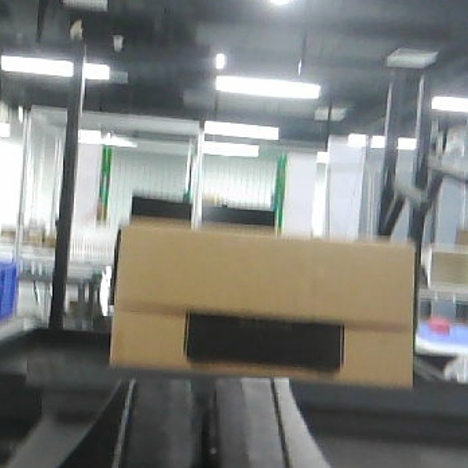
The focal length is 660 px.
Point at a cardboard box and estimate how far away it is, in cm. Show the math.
Position in the image: (260, 308)
Edge pixels: (115, 292), (414, 315)
Size in pixels = sqrt((414 - 115)**2 + (315 - 292)**2) = 300 px
Actual size ~ 45.1 cm
Distance from the camera = focal length * actual size / size in pixels = 660 * 45.1 / 300 = 99.2 cm
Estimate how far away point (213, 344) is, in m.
0.99
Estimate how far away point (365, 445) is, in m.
0.94
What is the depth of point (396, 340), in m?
1.00
